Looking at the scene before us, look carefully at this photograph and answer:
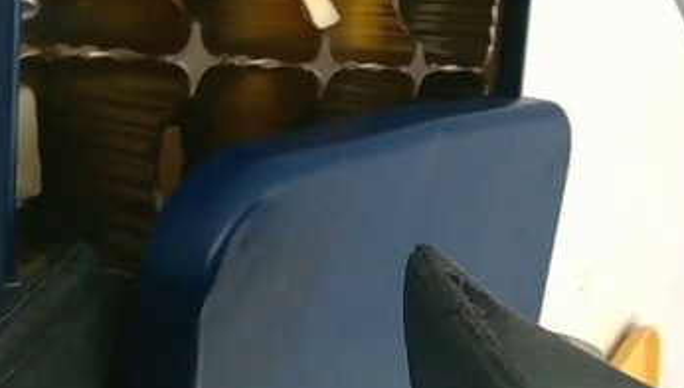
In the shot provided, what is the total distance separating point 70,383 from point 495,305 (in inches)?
2.35

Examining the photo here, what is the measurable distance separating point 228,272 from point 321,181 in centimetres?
2.9

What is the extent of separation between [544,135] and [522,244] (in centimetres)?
3.2

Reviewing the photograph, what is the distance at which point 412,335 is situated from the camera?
0.13m

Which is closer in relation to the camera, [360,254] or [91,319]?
[91,319]

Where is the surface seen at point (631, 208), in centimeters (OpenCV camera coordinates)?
(19.2, 0.9, 58.7)

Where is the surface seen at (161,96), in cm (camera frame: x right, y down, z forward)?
(-3.6, -1.9, 16.7)

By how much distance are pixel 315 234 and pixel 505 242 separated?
0.300 ft

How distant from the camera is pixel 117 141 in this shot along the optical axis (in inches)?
6.60

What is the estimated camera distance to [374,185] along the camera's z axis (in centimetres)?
17.5

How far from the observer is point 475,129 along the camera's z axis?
21.1cm

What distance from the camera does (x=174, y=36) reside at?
166mm

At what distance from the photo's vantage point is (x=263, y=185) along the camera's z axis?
14.7cm

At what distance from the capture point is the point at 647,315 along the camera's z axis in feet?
2.15

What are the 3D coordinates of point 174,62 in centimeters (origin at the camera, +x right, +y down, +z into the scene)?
(-3.3, -2.6, 16.5)

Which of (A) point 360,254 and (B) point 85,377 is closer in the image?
(B) point 85,377

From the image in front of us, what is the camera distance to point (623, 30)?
0.52m

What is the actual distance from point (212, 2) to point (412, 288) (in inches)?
3.35

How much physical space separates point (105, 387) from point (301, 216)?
45mm

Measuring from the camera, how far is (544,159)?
0.25 m
